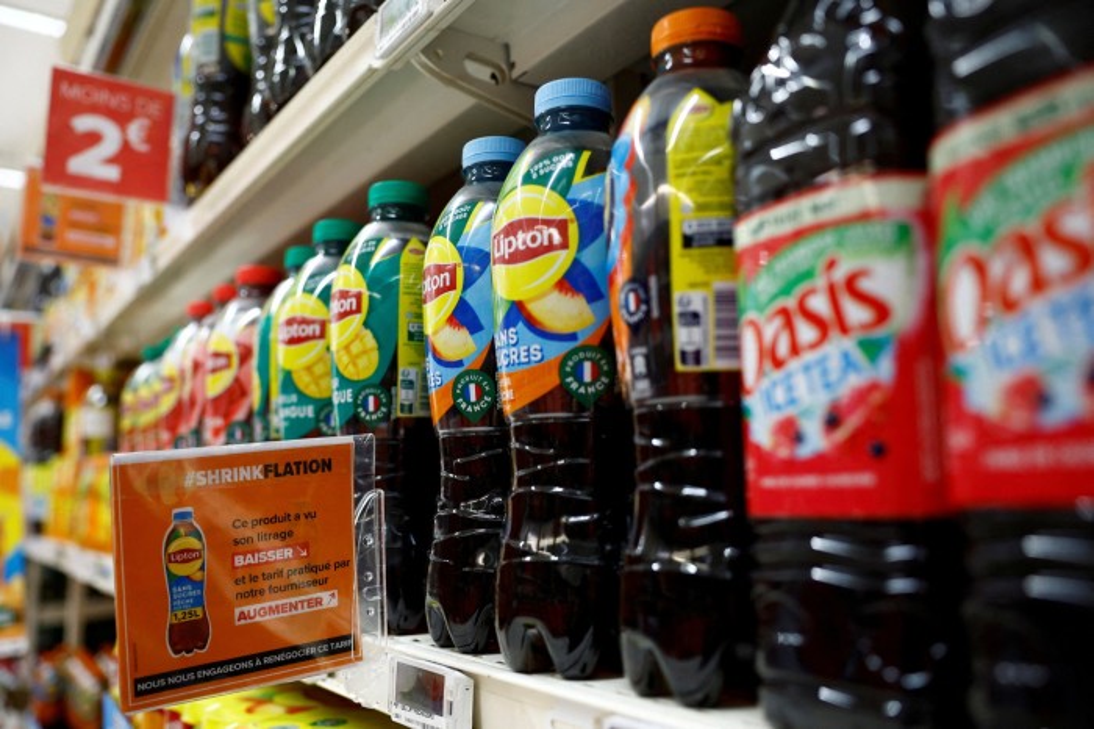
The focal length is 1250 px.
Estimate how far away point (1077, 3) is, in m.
0.411
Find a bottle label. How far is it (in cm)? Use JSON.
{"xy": [840, 354], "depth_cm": 45.8}
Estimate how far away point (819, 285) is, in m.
0.462
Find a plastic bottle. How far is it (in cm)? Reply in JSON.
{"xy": [683, 369], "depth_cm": 53.0}
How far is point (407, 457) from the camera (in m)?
0.755
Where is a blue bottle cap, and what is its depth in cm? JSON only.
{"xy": [572, 94], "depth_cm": 64.2}
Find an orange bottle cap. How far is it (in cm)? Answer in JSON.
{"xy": [694, 28], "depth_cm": 56.5}
